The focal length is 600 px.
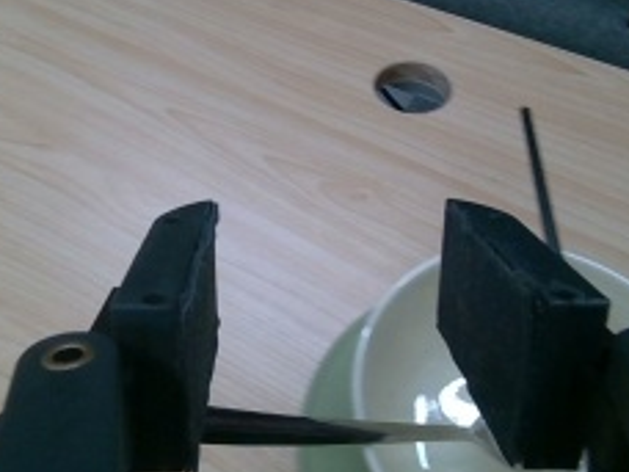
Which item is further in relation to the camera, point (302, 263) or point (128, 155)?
point (128, 155)

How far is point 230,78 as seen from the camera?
391 mm

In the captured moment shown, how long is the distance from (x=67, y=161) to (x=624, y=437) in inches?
13.44

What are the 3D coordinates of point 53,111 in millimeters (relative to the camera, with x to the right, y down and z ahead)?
(-168, -80, 372)

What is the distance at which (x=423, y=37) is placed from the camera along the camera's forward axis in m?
0.416

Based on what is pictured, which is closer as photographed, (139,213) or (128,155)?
(139,213)

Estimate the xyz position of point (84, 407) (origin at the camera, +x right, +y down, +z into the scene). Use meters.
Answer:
(-0.022, 0.017, 0.058)

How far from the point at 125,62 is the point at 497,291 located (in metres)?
0.376

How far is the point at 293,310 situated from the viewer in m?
0.296

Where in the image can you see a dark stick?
(288, 426)

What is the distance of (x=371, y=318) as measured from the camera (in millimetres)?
215

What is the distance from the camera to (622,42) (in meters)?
1.421

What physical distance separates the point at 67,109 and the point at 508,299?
0.360m

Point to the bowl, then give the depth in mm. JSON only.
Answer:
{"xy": [398, 357], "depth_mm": 233}

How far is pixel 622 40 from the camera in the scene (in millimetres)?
1425

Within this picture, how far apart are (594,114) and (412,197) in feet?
0.438

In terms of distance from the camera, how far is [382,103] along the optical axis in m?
0.378

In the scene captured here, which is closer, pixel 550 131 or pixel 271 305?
pixel 271 305

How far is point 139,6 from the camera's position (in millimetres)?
435
